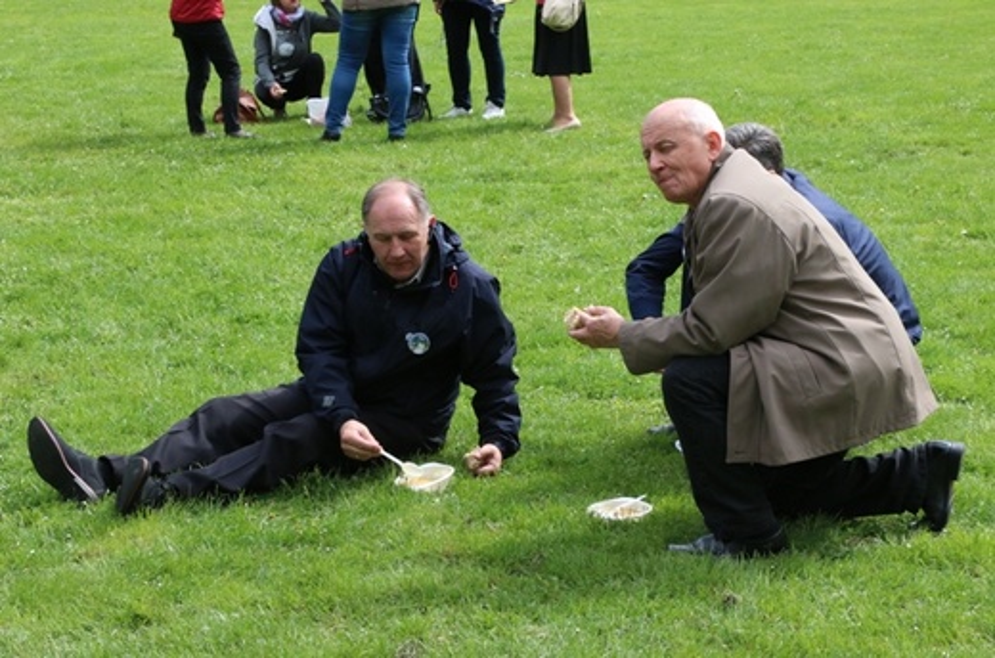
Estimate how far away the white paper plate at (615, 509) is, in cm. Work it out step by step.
Opposite edges: (586, 512), (653, 506)
Physical span: about 24.7 cm
Span in pixels = sqrt((653 - 586)^2 + (512 - 506)^2) = 67 px
Focal length: about 1560 px
Depth = focal length * physical span / span in pixels = 1560 * 24.7 / 67 = 575.1 cm
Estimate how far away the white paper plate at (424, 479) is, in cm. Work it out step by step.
Opposite edges: (397, 477), (453, 477)
Physical span: about 21.8 cm
Span in pixels = 453 - 397 = 56 px
Depth = focal length * physical span / span in pixels = 1560 * 21.8 / 56 = 607.3 cm
